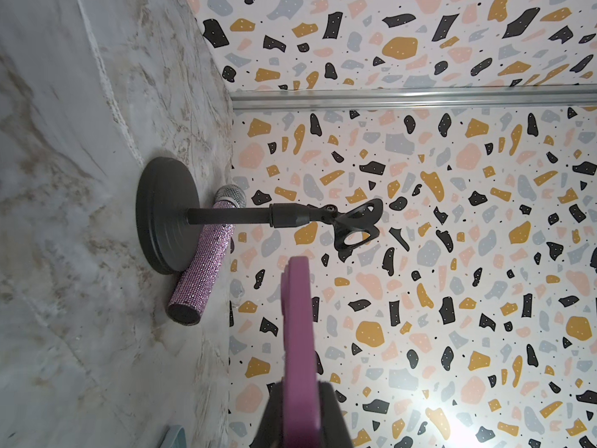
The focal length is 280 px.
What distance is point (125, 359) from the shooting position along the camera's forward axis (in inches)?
9.13

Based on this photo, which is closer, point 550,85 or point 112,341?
point 112,341

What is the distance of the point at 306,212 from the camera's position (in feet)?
0.982

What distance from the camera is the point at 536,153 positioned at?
65.0cm

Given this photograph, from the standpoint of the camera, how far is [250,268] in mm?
628

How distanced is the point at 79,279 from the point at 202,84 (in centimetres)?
32.4

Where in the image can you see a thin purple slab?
[299,346]

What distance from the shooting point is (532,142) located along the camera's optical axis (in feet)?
2.135

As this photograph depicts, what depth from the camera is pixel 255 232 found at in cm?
63.7

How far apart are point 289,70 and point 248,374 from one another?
58.2 centimetres

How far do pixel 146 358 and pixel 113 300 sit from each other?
0.074m

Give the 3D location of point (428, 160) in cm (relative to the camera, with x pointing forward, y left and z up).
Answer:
(65.0, -29.8, 13.3)

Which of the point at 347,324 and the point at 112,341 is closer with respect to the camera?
the point at 112,341

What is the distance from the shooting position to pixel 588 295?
642mm

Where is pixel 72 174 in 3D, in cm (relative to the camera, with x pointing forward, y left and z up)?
(18.7, 14.3, 2.9)

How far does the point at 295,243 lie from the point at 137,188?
40.9 cm

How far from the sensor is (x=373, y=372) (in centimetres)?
61.4

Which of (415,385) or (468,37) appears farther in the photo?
(415,385)
